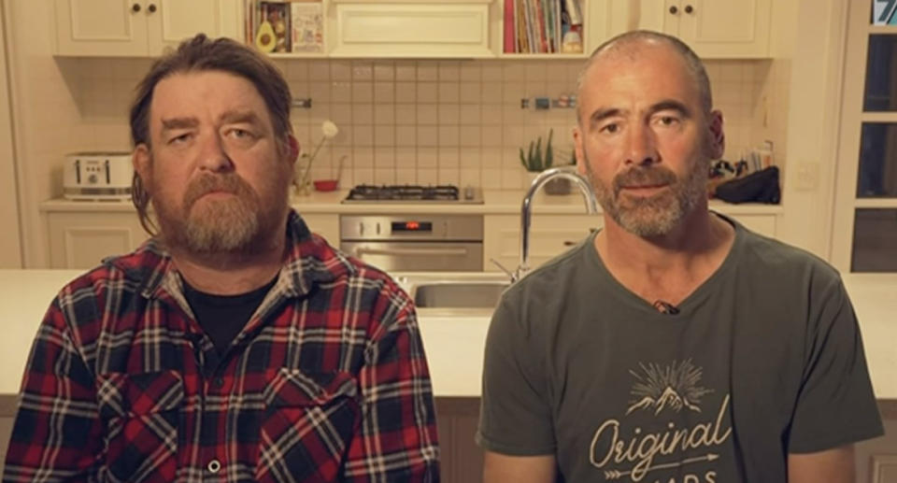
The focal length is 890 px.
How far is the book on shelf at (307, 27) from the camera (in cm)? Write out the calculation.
Endpoints: (307, 1), (307, 53)
Actual size ≈ 21.9 cm
Size in pixels = 53 - 1 = 52 px
Depth = focal length × actual size / size in pixels = 890 × 21.9 / 52 = 374.8 cm
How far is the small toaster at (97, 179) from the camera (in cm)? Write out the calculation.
Endpoints: (62, 176), (133, 176)
Actual size ≈ 29.6 cm
Size in pixels = 133 - 62 = 71 px
Depth = focal length × actual size / size in pixels = 890 × 29.6 / 71 = 371.0 cm
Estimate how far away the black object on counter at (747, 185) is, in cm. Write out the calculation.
Endpoints: (714, 189), (781, 189)
Actual size ≈ 27.0 cm
Size in pixels = 781 - 714 = 67 px
Depth = focal length × actual size / size in pixels = 890 × 27.0 / 67 = 358.7 cm
